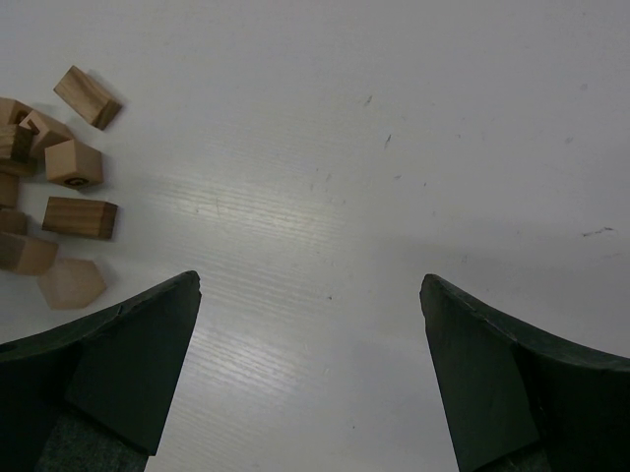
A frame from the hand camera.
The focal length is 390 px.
Find the distance between the coarse-grained block at (77, 216) and the lettered block at (73, 164).
43 mm
What gripper opening do I need for the coarse-grained block at (77, 216)?
31 mm
Depth reading at the lettered block at (73, 164)?
311 mm
Say the depth of the coarse-grained block at (77, 216).
318 mm
